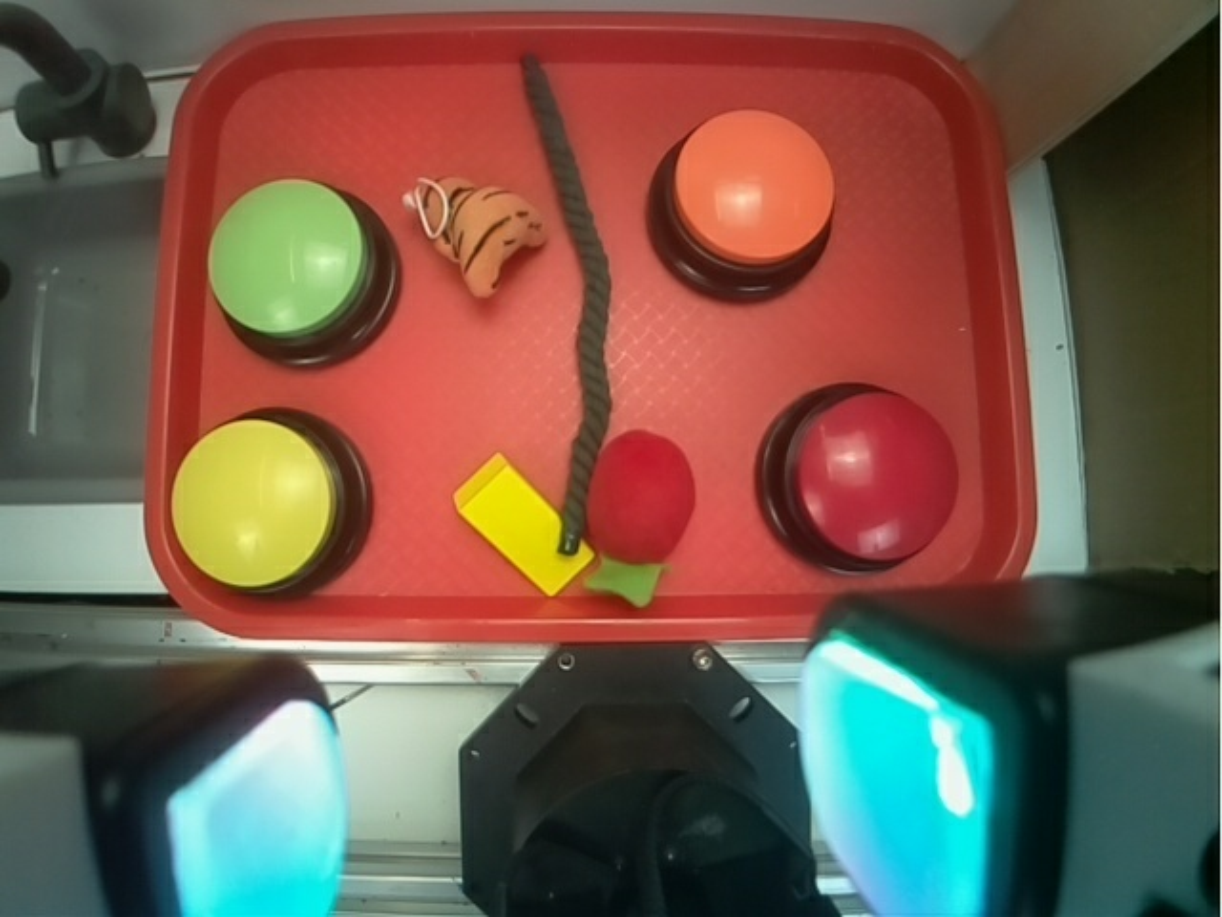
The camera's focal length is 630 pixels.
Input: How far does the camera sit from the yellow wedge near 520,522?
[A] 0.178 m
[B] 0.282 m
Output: B
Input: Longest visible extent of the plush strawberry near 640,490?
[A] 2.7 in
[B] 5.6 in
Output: A
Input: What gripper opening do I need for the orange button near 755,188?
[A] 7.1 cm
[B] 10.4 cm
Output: A
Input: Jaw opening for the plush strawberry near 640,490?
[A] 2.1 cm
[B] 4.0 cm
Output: B
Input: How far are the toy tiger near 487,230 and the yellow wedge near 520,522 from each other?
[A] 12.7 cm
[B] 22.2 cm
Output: A
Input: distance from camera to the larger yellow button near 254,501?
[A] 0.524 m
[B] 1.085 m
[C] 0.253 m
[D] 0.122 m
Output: C
